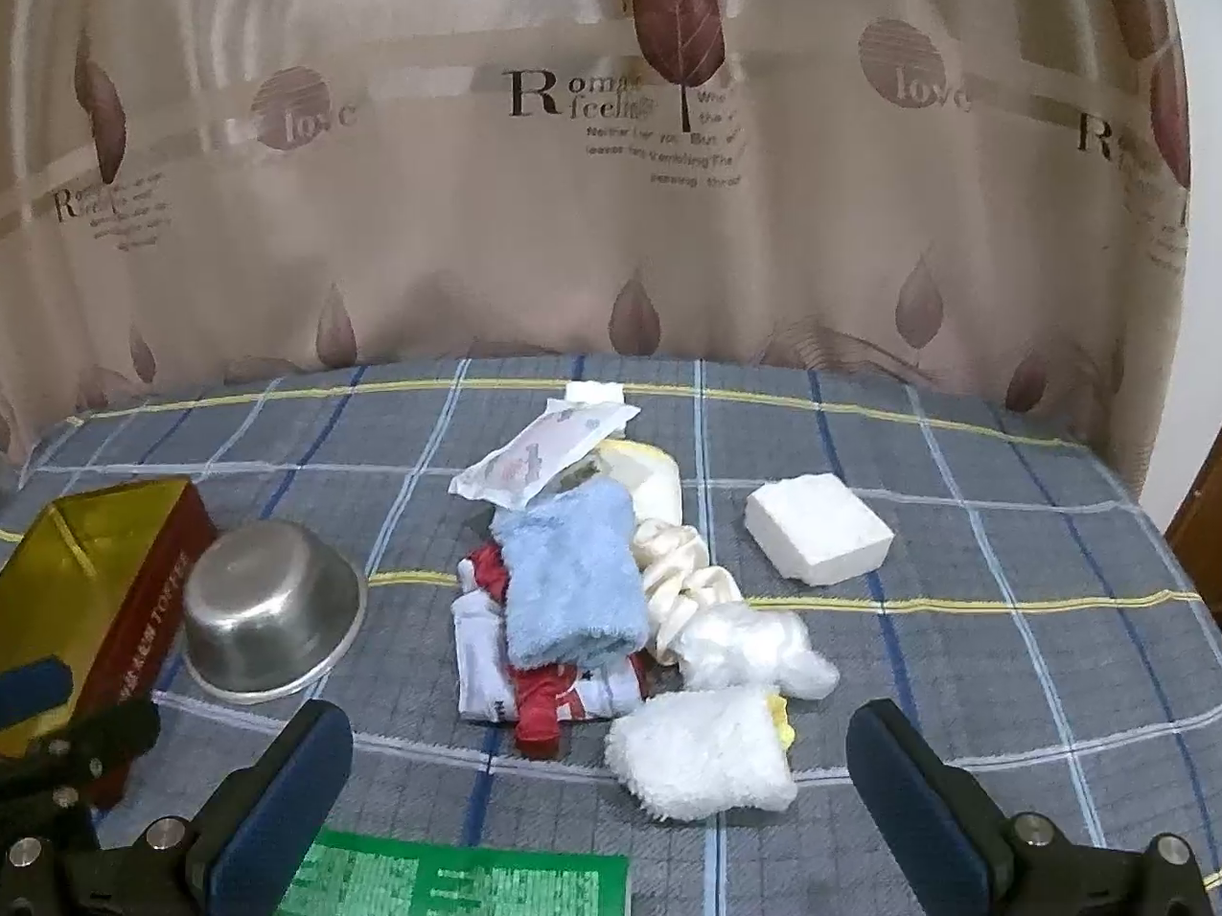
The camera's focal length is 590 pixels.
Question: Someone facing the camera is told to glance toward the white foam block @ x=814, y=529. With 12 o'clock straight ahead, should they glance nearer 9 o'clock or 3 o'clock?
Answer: 9 o'clock

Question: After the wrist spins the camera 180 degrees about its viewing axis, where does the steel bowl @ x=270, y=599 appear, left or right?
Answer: right

